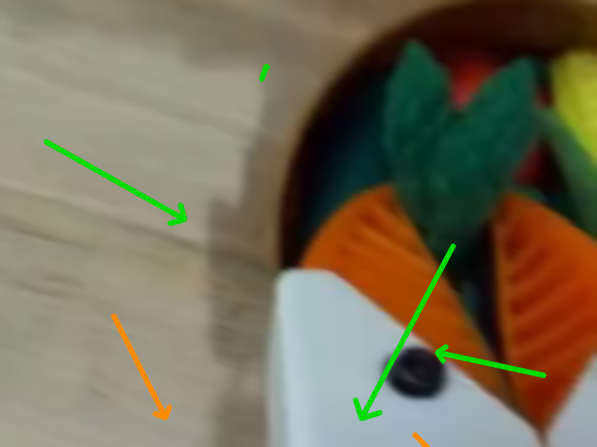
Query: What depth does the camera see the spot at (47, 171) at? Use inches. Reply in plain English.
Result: I'd say 11.7 inches.
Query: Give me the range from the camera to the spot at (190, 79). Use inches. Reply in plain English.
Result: Looks like 11.9 inches.
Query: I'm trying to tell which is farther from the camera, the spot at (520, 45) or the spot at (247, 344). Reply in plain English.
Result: The spot at (247, 344) is farther.
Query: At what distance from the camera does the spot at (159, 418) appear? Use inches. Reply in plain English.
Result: Roughly 12.1 inches.
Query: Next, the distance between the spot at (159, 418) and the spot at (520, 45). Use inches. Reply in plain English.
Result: About 7.6 inches apart.
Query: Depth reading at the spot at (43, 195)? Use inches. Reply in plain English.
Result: Estimated at 11.7 inches.
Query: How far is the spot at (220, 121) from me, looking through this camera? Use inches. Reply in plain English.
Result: I'd say 11.9 inches.
